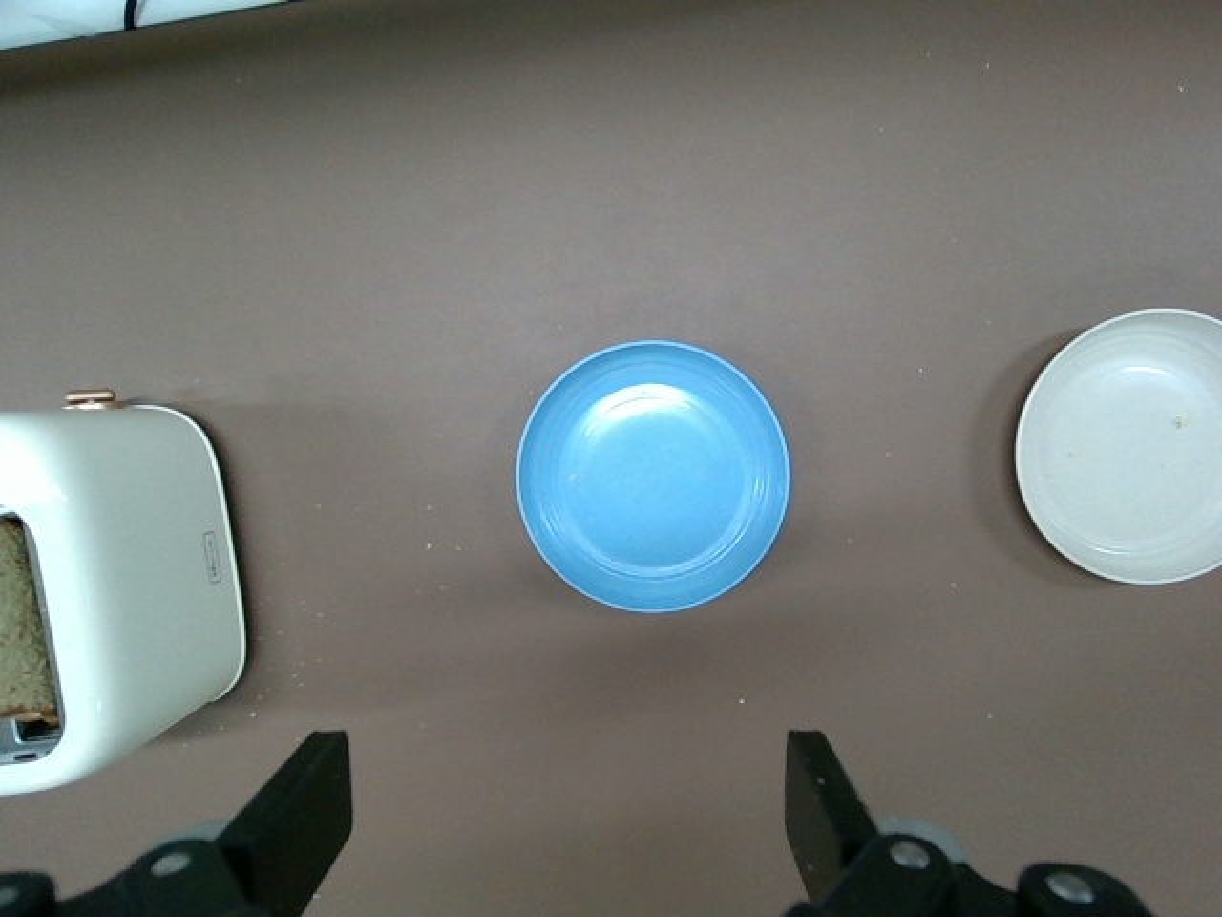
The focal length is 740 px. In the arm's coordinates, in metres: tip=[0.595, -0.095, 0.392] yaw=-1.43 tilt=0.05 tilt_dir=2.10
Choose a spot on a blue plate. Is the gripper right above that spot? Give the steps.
Blue plate: pixel (652, 453)
Going straight down, the gripper lands at: (626, 494)
Error right in the image ≈ 0.019 m
Error up in the image ≈ 0.030 m
Image right, in the arm's axes = (cos(yaw), sin(yaw)) = (cos(-1.43), sin(-1.43)) = (0.140, -0.990)
Image up, in the arm's axes = (-sin(yaw), cos(yaw)) = (0.990, 0.140)
Move = error right × image right + error up × image up = 0.019 × (0.140, -0.990) + 0.030 × (0.990, 0.140) = (0.032, -0.015) m
New position = tip + move = (0.595, -0.095) + (0.032, -0.015) = (0.627, -0.110) m
Distance to move = √(0.032² + (-0.015)²) = 0.035 m
Lined up (within 0.02 m)? 0.035 ≥ 0.02, so no
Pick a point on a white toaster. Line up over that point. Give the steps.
White toaster: pixel (111, 488)
Going straight down, the gripper lands at: (626, 494)
Error right in the image ≈ -0.309 m
Error up in the image ≈ 0.024 m
Image right, in the arm's axes = (cos(yaw), sin(yaw)) = (cos(-1.43), sin(-1.43)) = (0.140, -0.990)
Image up, in the arm's axes = (-sin(yaw), cos(yaw)) = (0.990, 0.140)
Move = error right × image right + error up × image up = -0.309 × (0.140, -0.990) + 0.024 × (0.990, 0.140) = (-0.020, 0.309) m
New position = tip + move = (0.595, -0.095) + (-0.020, 0.309) = (0.575, 0.214) m
Distance to move = √((-0.020)² + 0.309²) = 0.310 m
Lined up before moving (within 0.02 m)? 0.310 ≥ 0.02, so no
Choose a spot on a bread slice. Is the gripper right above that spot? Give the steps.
Bread slice: pixel (27, 679)
Going straight down, the gripper lands at: (626, 494)
Error right in the image ≈ -0.332 m
Error up in the image ≈ -0.078 m
Image right, in the arm's axes = (cos(yaw), sin(yaw)) = (cos(-1.43), sin(-1.43)) = (0.140, -0.990)
Image up, in the arm's axes = (-sin(yaw), cos(yaw)) = (0.990, 0.140)
Move = error right × image right + error up × image up = -0.332 × (0.140, -0.990) + (-0.078) × (0.990, 0.140) = (-0.124, 0.318) m
New position = tip + move = (0.595, -0.095) + (-0.124, 0.318) = (0.471, 0.223) m
Distance to move = √((-0.124)² + 0.318²) = 0.341 m
Lined up (within 0.02 m)? 0.341 ≥ 0.02, so no
